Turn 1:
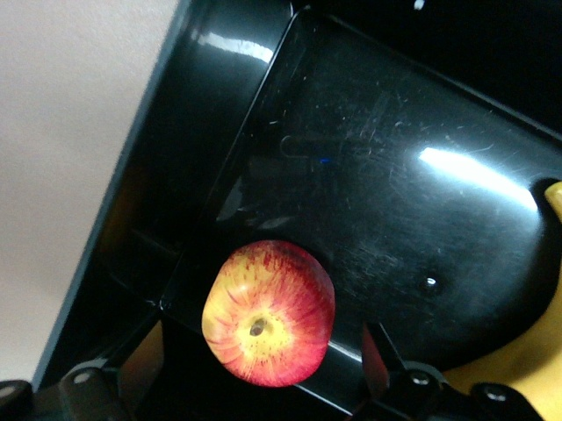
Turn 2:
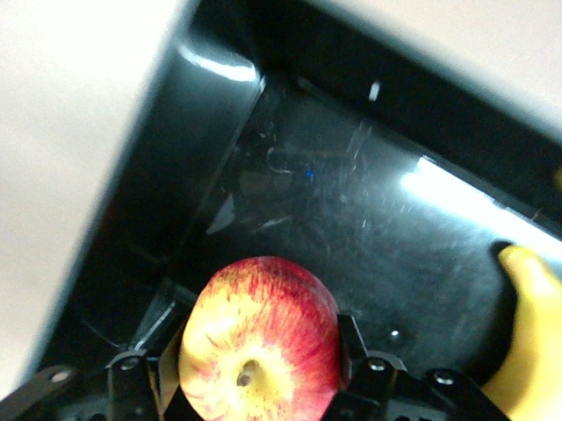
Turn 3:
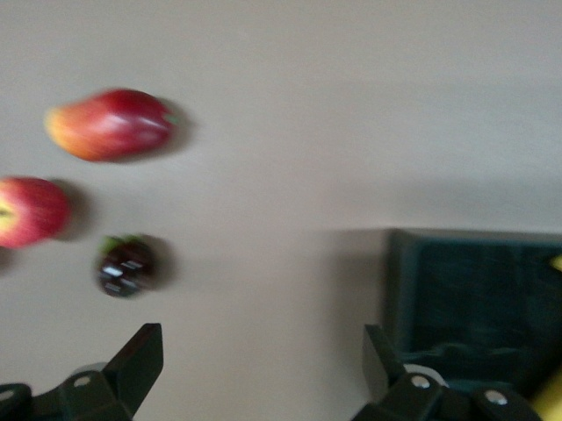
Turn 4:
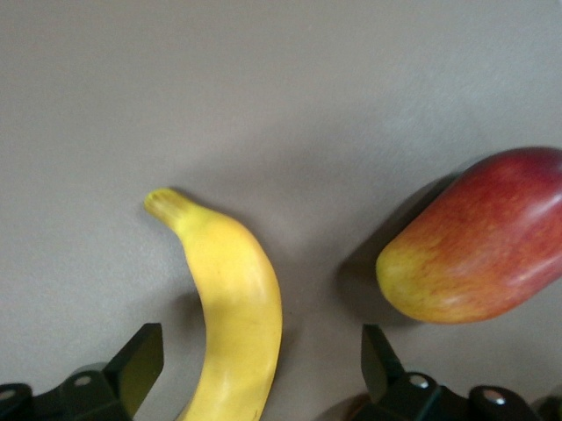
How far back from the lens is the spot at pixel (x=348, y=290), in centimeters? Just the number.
19.5
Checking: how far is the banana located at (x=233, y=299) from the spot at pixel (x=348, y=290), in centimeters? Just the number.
7.0
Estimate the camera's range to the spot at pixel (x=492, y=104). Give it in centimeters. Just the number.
20.3
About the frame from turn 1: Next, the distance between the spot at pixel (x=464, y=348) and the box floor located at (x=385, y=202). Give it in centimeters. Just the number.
10.9
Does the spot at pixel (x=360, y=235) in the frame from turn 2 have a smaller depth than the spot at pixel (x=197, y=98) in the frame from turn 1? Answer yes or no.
No.
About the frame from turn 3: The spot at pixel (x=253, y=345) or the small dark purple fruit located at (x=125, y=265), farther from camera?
spot at pixel (x=253, y=345)
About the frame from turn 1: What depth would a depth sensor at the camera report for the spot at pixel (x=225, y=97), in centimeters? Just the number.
16.5
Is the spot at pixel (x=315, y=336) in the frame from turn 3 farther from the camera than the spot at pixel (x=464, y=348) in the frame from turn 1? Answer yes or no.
Yes.
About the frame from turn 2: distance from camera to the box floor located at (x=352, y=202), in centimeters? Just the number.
20.9
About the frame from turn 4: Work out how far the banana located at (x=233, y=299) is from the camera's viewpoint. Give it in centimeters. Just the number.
15.8
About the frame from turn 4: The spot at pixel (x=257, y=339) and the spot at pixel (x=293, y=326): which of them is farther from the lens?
spot at pixel (x=293, y=326)
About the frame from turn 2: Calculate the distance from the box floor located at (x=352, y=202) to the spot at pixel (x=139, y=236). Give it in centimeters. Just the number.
12.2
